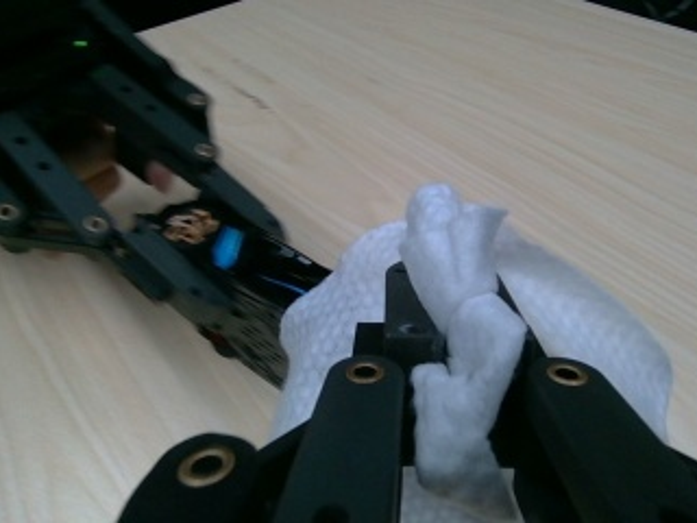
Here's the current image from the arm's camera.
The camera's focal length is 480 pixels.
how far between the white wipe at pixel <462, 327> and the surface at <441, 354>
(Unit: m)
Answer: 0.006 m.
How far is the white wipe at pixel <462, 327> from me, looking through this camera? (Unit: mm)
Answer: 74 mm.
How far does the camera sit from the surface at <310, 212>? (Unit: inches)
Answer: 10.4 in.
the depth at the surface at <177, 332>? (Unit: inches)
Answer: 8.5 in.
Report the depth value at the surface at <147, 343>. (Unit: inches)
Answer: 8.4 in.
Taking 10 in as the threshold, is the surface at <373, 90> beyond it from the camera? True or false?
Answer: True.
